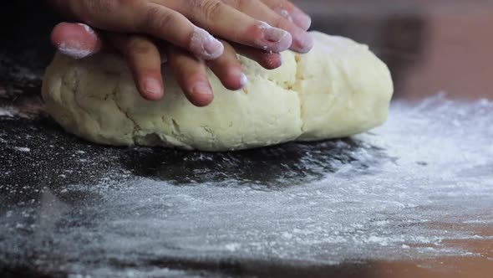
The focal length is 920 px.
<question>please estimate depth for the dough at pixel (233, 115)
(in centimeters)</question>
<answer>Approx. 59.3 cm</answer>
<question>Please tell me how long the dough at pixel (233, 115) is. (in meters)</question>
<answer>Approx. 0.225 m</answer>
